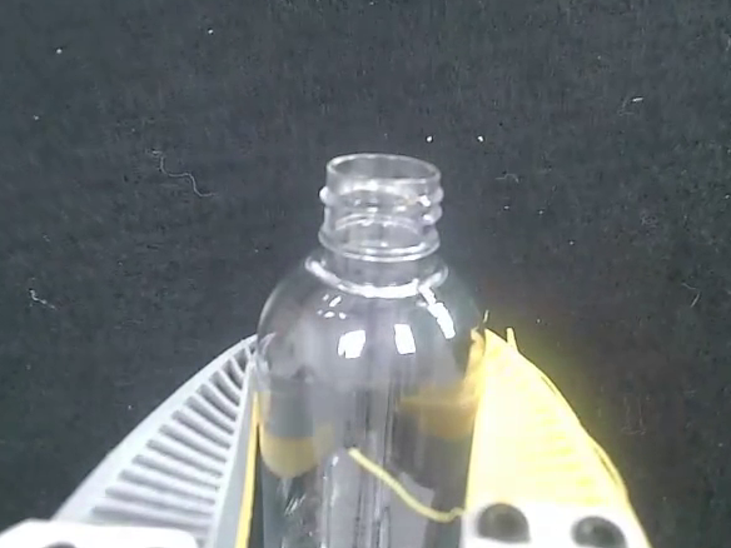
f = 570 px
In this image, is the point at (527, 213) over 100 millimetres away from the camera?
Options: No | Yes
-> Yes
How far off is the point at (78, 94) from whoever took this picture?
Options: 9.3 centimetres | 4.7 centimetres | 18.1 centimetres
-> 18.1 centimetres
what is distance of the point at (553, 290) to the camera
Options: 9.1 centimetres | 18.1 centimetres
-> 18.1 centimetres
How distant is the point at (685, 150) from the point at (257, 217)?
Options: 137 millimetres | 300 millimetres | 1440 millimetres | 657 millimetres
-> 137 millimetres
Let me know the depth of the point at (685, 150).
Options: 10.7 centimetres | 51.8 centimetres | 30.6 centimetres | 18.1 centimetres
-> 18.1 centimetres
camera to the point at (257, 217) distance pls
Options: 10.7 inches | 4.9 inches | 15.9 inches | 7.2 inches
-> 7.2 inches
